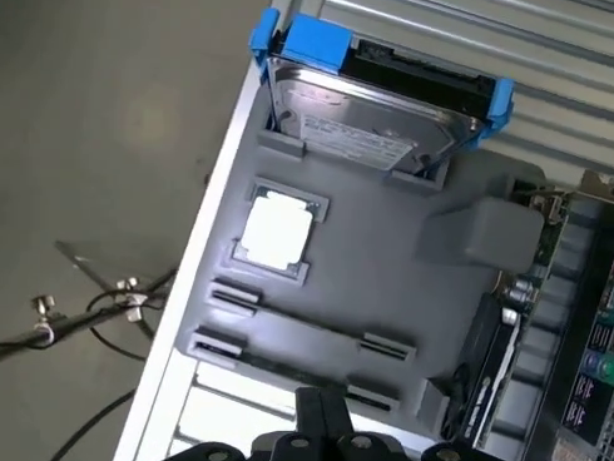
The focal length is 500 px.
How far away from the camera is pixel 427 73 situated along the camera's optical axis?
0.210 meters

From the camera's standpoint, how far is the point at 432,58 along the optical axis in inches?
14.56

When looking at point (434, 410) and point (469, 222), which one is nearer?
point (469, 222)

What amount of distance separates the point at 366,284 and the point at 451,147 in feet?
0.447

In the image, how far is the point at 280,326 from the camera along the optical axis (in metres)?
0.351

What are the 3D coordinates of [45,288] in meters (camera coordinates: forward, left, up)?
(1.220, 0.666, -0.149)

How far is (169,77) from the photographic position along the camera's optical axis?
1.246 m

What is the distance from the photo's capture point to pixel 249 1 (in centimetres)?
125.0

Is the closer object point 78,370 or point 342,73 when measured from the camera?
point 342,73

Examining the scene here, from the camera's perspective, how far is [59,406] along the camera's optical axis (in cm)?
119.5

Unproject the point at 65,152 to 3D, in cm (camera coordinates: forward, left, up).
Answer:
(124.0, 62.8, 20.4)

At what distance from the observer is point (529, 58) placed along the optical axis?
14.64 inches

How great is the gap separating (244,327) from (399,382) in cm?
11.4

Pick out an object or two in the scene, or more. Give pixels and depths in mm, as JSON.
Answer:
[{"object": "CPU chip", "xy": [277, 229], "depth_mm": 342}, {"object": "blue caddy", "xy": [382, 117], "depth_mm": 229}]

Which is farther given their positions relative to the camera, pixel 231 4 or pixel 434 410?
pixel 231 4

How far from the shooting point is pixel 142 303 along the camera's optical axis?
83.0 cm

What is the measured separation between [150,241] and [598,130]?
104.9cm

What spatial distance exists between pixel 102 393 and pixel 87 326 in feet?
2.180
